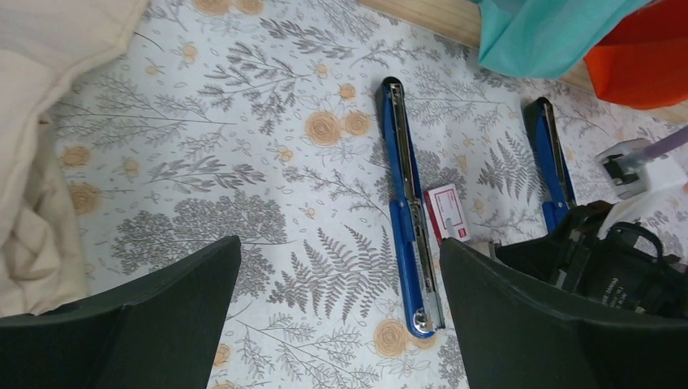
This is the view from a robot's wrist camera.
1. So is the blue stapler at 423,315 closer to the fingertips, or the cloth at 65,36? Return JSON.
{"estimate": "blue stapler"}
